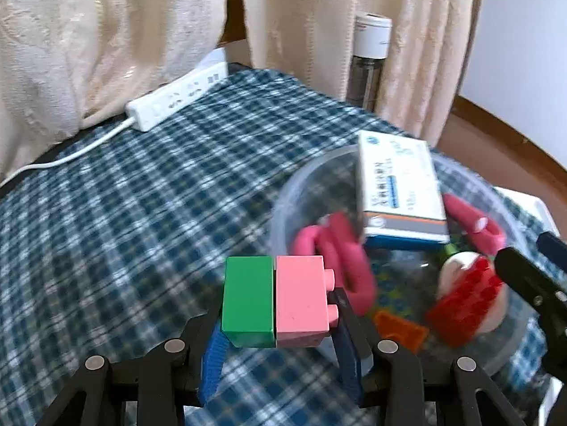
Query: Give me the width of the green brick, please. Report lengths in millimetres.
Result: 19 millimeters.
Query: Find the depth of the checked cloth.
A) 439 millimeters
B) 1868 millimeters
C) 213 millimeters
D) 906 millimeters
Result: C
